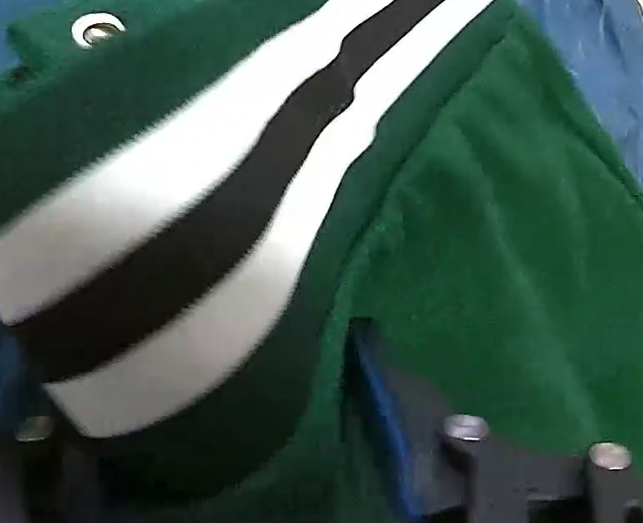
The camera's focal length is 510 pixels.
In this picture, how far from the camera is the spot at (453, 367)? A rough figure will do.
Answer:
About 16 cm
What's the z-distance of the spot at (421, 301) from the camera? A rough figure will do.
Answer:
About 16 cm
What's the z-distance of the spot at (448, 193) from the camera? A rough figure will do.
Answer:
About 17 cm
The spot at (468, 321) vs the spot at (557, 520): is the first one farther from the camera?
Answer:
Yes
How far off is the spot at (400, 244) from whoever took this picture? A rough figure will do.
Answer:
About 16 cm
